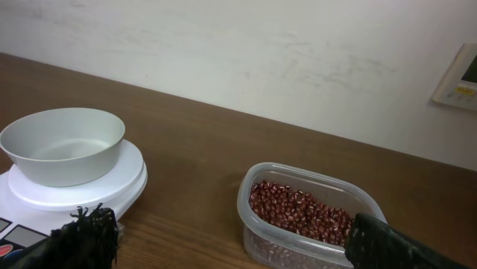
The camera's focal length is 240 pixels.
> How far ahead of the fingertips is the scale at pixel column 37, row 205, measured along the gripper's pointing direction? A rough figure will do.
Around 120 mm
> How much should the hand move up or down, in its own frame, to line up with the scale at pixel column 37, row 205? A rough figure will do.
98 mm down
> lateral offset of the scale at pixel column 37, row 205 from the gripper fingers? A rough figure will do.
205 mm left
